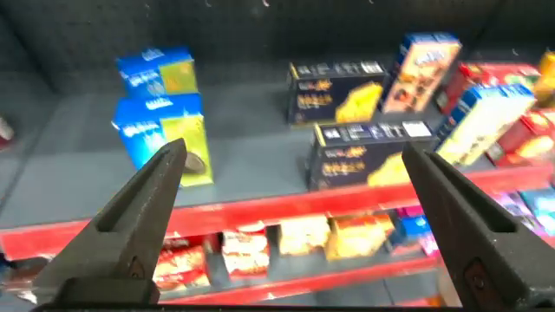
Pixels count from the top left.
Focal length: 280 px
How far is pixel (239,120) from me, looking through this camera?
That's 49.0cm.
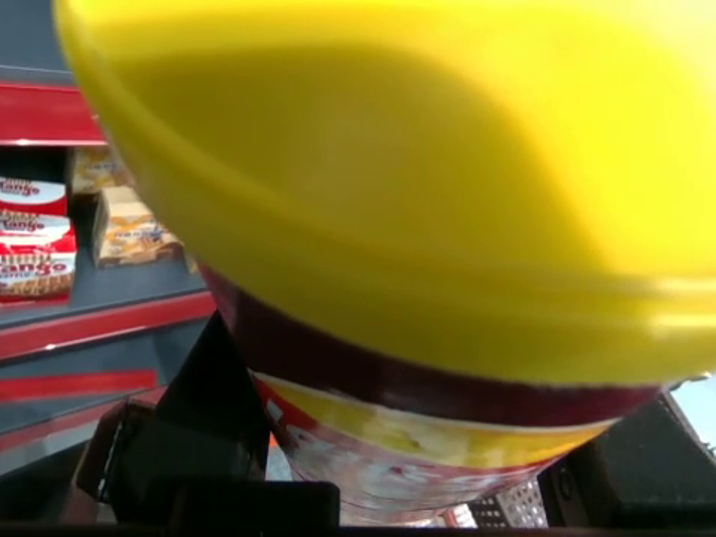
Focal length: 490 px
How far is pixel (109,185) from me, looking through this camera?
That's 61.4cm.
